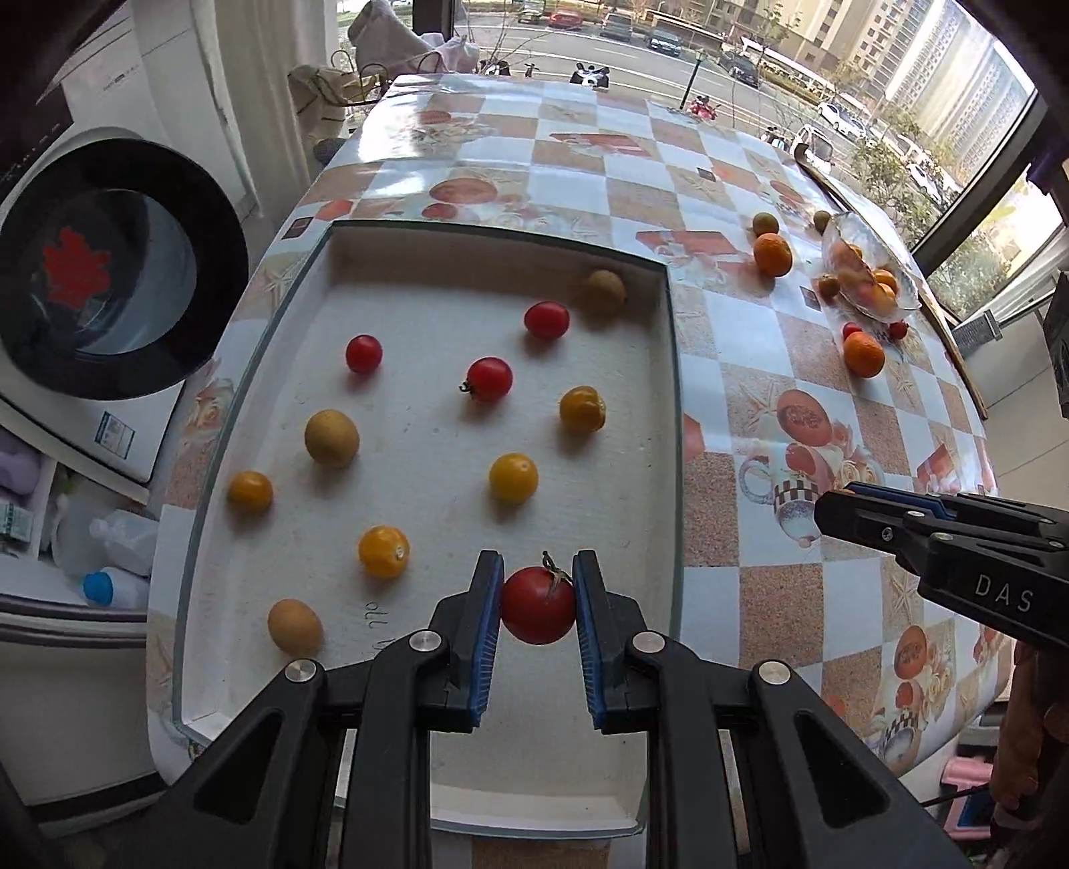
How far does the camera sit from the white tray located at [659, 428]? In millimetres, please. Somewhere near 206 millimetres.
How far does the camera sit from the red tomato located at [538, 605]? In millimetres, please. Somewhere near 106 millimetres.
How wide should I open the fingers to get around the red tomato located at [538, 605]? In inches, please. I'd say 0.9 inches.
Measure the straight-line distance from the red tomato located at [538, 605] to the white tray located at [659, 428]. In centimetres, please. Straight line: 13.0 centimetres.
